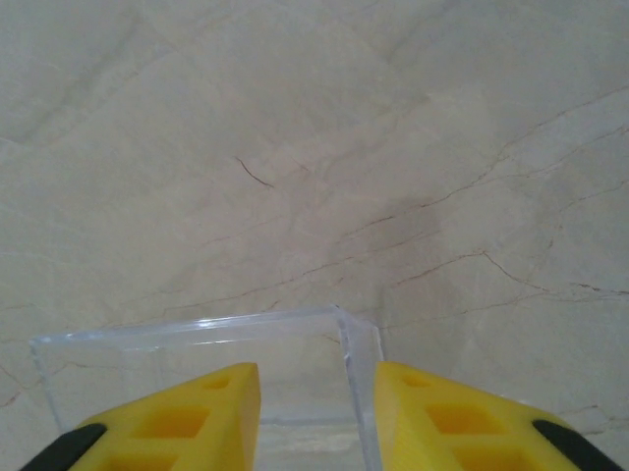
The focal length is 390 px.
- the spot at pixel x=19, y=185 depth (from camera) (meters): 0.199
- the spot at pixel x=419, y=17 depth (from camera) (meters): 0.152
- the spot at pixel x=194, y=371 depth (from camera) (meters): 0.180
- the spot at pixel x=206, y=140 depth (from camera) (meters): 0.174
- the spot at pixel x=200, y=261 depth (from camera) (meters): 0.177
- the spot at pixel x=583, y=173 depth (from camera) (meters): 0.141
